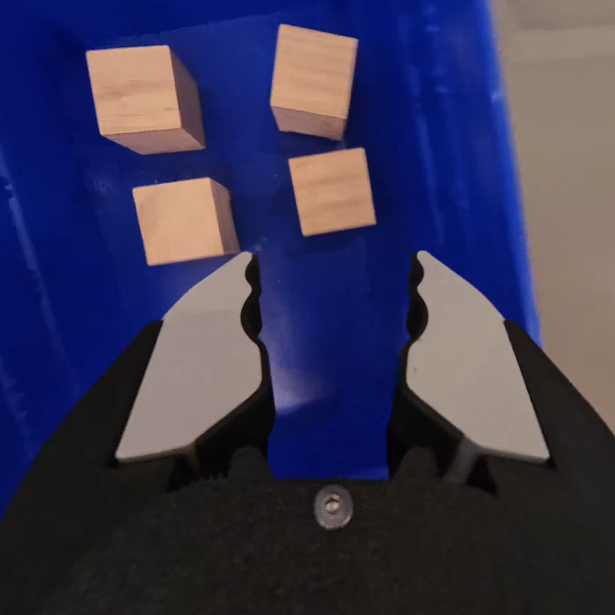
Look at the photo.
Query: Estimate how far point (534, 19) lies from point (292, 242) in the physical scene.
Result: about 20.8 cm
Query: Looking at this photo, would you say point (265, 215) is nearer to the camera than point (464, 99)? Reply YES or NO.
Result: NO
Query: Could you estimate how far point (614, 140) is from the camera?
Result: about 18.9 cm
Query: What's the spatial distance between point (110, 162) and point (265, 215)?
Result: about 9.7 cm
